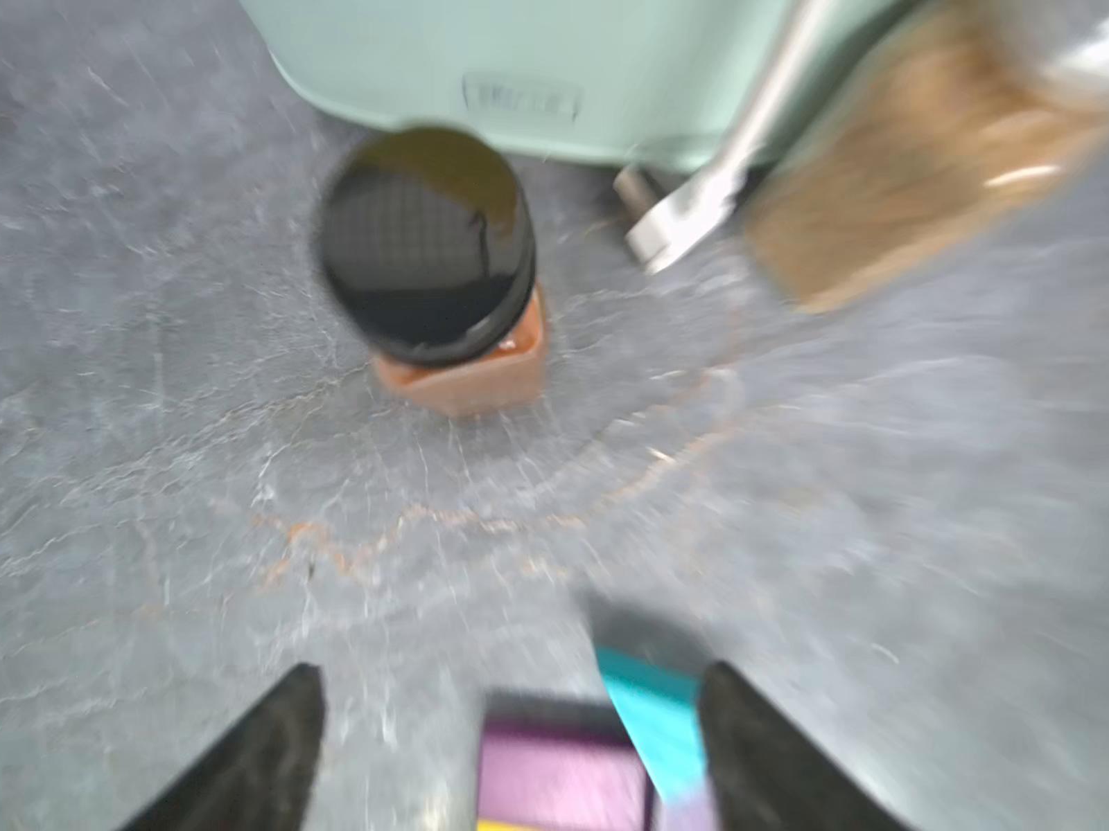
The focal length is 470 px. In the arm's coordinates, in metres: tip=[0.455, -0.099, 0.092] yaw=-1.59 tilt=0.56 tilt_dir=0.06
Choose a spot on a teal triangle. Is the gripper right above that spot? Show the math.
Teal triangle: pixel (653, 697)
Spot straight below the gripper: (519, 577)
Gap right in the image ≈ 0.045 m
Gap up in the image ≈ -0.030 m
Image right, in the arm's axes = (cos(yaw), sin(yaw)) = (cos(-1.59), sin(-1.59)) = (-0.019, -1.000)
Image up, in the arm's axes = (-sin(yaw), cos(yaw)) = (1.000, -0.019)
Move = gap right · image right + gap up · image up = 0.045 · (-0.019, -1.000) + (-0.030) · (1.000, -0.019) = (-0.031, -0.044) m
Target = tip + move = (0.455, -0.099) + (-0.031, -0.044) = (0.424, -0.143) m
Length of the move = √((-0.031)² + (-0.044)²) = 0.054 m
Lined up (within 0.02 m)? 0.054 ≥ 0.02, so no
